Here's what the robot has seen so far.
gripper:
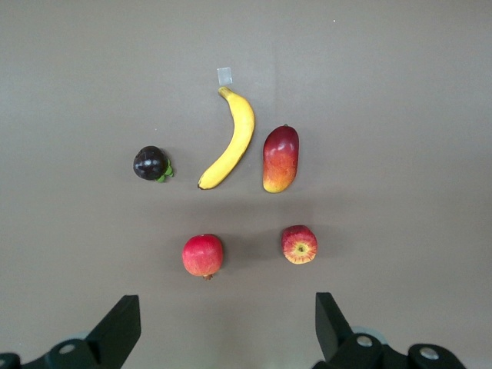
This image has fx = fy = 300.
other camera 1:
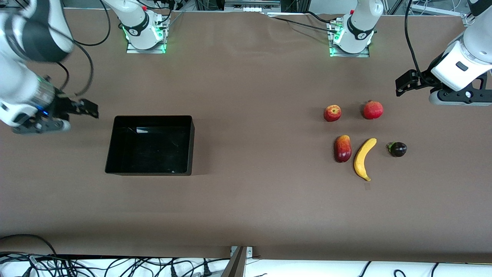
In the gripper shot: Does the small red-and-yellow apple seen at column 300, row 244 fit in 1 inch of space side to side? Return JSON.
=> {"answer": false}
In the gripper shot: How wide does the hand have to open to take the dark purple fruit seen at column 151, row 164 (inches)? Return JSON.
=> {"answer_in": 2.4}
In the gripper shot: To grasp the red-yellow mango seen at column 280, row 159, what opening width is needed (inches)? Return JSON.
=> {"answer_in": 2.4}
